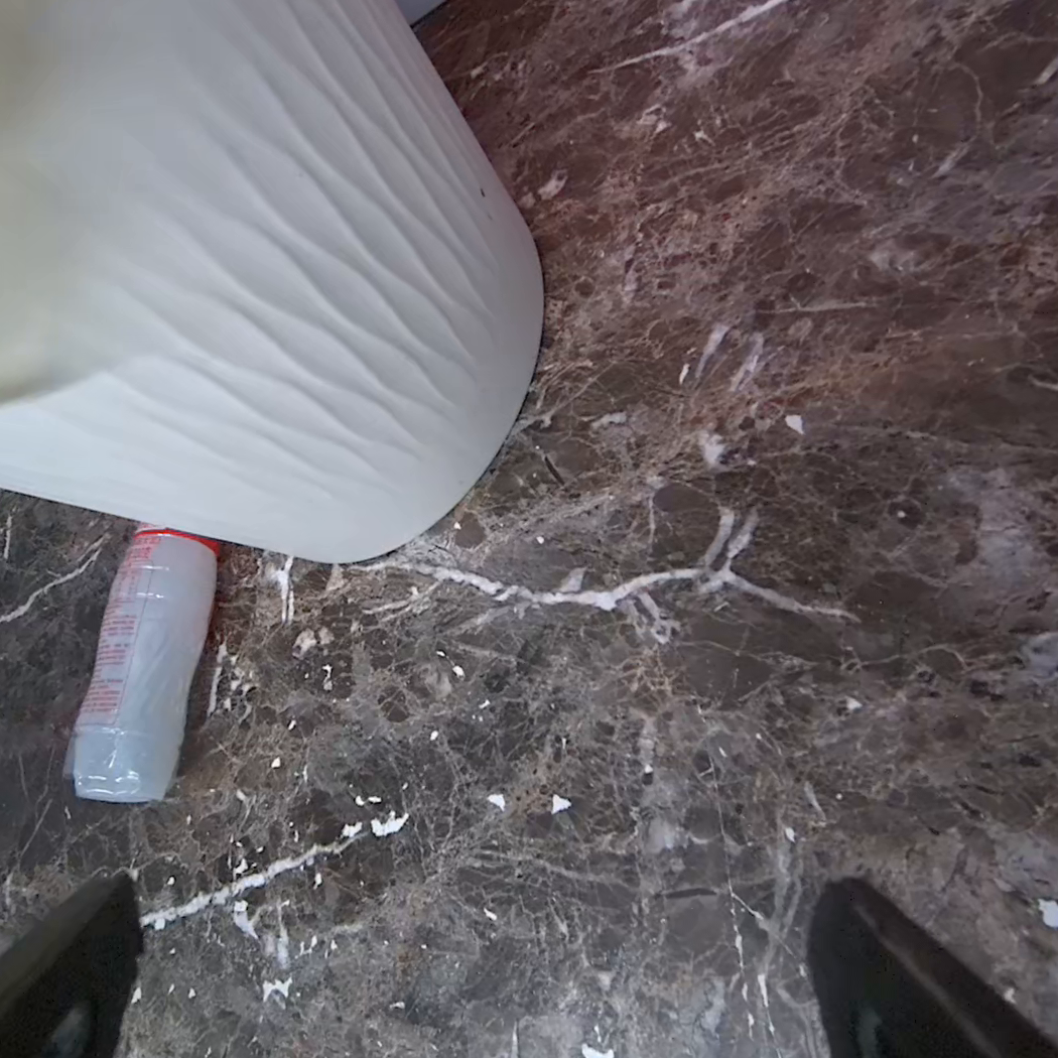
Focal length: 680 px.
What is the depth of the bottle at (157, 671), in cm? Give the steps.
Real size ~ 5.1 cm
Opposite edges: (96, 656), (192, 680)
Size in the image = sqrt((192 - 96)**2 + (680 - 656)**2) = 99 px
Distance from the camera = focal length * real size / size in the image = 680 * 5.1 / 99 = 35.0 cm
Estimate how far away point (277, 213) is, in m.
0.192
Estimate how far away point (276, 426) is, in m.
0.234
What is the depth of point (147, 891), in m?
0.383
